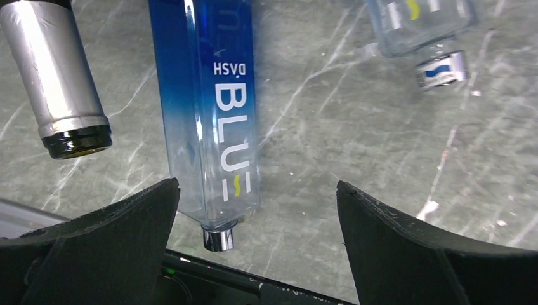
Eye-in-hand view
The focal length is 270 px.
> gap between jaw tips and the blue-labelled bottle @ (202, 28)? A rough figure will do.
about 11 cm
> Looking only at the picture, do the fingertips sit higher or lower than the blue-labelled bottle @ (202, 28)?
lower
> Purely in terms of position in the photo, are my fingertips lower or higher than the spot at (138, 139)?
lower
